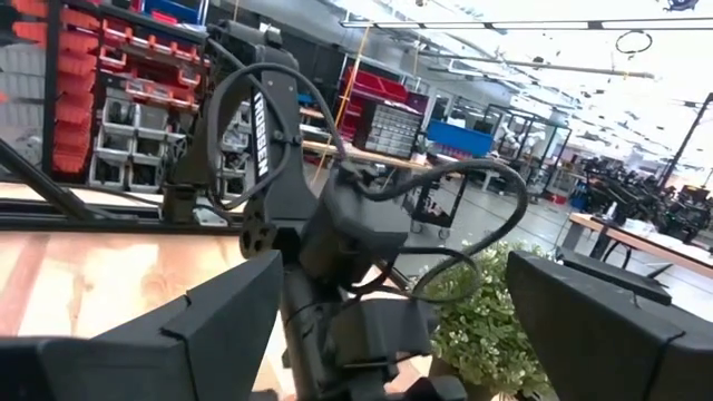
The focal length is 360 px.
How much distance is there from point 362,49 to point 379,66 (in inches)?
12.96

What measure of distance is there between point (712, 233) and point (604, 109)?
8.921ft

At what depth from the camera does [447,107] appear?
5.208 metres

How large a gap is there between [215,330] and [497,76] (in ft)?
19.056

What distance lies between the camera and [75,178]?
2.158m

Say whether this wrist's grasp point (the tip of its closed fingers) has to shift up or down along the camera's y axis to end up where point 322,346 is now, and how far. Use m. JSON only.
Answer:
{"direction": "down", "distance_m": 0.075}

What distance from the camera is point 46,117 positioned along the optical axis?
6.614 ft

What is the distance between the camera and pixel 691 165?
3754 millimetres

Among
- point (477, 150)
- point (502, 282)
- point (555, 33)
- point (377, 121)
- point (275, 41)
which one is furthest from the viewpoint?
point (555, 33)

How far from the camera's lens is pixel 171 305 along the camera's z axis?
0.227ft

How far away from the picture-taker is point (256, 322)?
87 mm

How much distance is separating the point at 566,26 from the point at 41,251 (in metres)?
5.442

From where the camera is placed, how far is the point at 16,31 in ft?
6.139

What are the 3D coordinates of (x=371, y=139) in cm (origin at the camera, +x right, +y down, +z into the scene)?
(10.6, -49.0, 280.1)

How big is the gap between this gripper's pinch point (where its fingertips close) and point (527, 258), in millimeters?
37

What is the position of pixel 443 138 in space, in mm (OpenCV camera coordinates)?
(828, -618, 3461)

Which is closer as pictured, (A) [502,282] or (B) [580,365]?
(B) [580,365]

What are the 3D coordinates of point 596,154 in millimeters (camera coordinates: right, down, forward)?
(3261, -664, 4869)

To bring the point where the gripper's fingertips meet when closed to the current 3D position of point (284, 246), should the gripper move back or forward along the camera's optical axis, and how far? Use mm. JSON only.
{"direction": "forward", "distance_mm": 185}

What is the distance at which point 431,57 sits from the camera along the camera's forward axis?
5.208m

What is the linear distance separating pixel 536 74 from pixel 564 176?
4.959 feet

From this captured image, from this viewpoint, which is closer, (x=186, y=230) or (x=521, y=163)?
(x=186, y=230)

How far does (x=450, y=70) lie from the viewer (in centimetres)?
520.7

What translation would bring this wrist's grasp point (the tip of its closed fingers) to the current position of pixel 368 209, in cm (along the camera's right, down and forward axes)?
(-0.4, -1.4, 13.5)

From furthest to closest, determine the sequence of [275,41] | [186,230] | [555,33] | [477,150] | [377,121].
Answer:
[555,33], [477,150], [377,121], [186,230], [275,41]

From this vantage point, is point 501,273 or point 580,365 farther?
point 501,273

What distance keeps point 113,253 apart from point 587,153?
18.401 ft
